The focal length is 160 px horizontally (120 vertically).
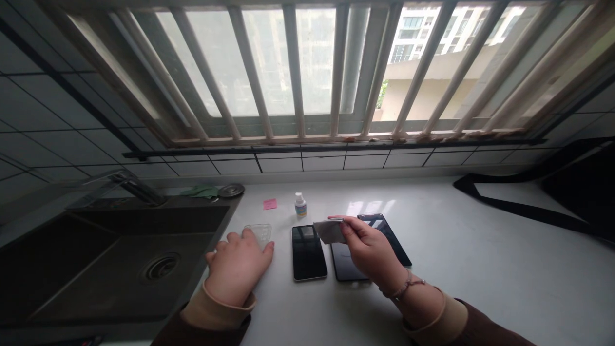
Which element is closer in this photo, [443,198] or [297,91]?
[297,91]

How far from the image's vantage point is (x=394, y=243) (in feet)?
1.163

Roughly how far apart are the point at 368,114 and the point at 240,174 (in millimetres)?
502

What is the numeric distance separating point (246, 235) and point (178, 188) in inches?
16.56

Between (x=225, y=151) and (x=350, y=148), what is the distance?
40.2 centimetres

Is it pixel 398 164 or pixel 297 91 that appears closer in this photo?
pixel 297 91

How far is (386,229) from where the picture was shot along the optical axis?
0.394m

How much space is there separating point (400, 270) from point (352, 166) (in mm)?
406

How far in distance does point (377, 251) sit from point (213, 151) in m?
0.549

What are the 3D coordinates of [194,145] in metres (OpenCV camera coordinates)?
(-0.344, -0.113, 0.488)

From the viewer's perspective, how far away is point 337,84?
38.1 cm

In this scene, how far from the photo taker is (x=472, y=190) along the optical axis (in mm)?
503

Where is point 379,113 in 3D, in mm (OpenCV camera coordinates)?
(1183, -1294, 2543)

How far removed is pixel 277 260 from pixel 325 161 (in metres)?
0.394

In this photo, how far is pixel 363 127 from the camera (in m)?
0.480

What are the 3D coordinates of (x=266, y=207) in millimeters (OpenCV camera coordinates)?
(-126, 144, 488)

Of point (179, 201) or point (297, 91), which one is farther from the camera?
point (179, 201)

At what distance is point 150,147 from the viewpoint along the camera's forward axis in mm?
487

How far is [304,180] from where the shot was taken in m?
0.591

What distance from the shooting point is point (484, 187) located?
1.572 ft

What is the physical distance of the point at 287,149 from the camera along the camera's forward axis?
51.1cm
